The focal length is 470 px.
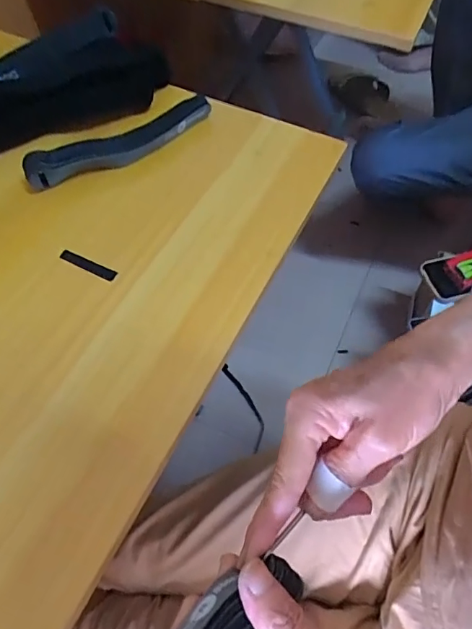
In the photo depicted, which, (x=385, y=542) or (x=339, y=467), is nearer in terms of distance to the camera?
(x=339, y=467)

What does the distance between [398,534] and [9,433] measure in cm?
30.3

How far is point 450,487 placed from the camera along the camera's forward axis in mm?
353

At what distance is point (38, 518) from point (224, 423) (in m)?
0.535

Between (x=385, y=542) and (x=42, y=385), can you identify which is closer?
(x=42, y=385)

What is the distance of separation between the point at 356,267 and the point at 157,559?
2.314ft

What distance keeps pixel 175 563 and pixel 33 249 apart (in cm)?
32.3

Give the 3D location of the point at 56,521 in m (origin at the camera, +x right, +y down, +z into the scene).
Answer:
(-0.110, 0.127, 0.288)

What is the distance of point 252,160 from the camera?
468 mm

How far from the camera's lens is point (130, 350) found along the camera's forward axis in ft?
1.160

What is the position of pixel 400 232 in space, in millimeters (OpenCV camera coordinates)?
(374, -186, 1064)

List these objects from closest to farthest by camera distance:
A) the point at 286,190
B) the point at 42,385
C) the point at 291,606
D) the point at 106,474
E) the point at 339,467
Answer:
the point at 291,606
the point at 339,467
the point at 106,474
the point at 42,385
the point at 286,190

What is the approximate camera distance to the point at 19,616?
26.3cm

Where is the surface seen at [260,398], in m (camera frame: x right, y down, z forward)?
(0.045, 0.156, 0.869)

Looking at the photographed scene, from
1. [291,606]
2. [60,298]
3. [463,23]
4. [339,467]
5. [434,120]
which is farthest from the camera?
[463,23]

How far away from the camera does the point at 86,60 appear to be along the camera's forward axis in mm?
491

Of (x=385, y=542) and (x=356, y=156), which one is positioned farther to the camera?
(x=356, y=156)

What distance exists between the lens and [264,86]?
1166 millimetres

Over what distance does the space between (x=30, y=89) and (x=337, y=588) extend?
545 millimetres

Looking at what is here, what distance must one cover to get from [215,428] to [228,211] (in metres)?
0.471

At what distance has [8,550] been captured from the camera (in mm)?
280

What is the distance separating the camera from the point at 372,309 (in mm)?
918

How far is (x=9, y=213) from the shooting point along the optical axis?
1.349 ft
